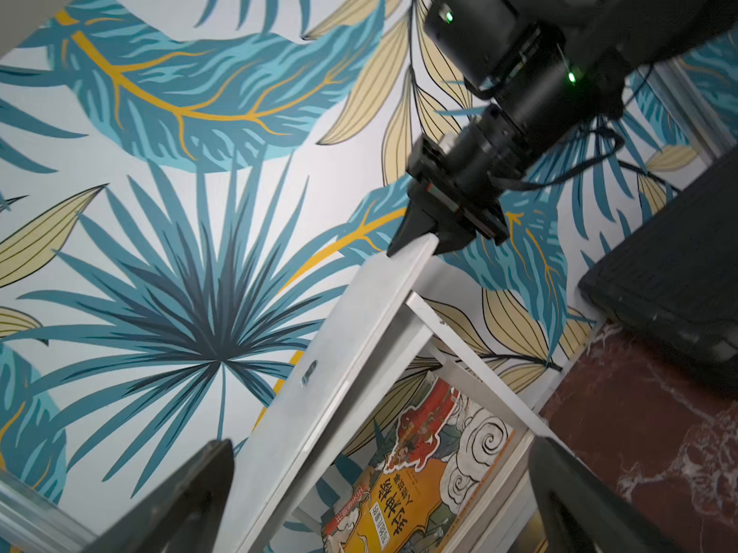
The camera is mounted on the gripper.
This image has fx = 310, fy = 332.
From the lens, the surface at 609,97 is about 19.2 cm away.
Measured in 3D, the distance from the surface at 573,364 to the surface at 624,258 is 19.4 cm.
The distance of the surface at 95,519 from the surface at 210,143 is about 54.7 cm.
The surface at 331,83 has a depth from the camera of 51.9 cm.
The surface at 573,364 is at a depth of 55.7 cm.
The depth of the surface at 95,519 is 46.5 cm.
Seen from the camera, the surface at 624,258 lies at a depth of 50.9 cm.
